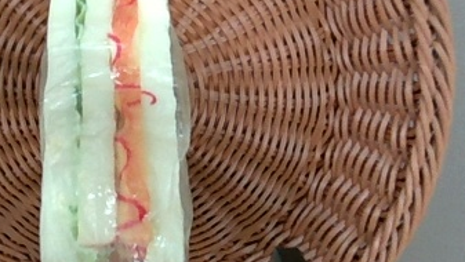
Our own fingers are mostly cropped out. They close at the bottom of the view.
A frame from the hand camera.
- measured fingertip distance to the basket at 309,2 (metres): 0.165
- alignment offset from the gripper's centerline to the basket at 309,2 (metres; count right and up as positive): (0.088, 0.075)
